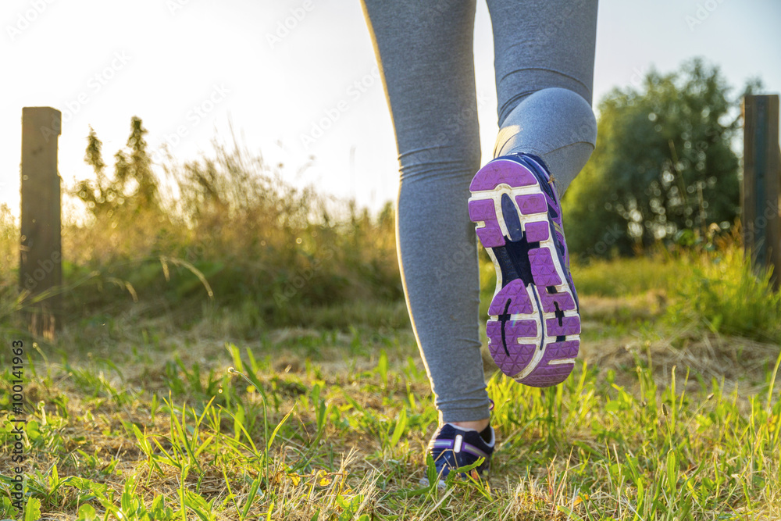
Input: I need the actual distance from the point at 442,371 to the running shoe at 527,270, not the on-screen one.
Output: Straight line: 28.3 cm.
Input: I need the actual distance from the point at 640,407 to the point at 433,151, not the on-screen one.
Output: Straight line: 61.0 cm.
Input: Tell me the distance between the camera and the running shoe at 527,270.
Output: About 95.1 cm.
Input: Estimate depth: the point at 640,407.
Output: I'd estimate 134.9 cm.
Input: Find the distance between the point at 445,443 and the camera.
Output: Close to 116.2 cm.
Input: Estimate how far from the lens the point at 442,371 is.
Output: About 116.4 cm.
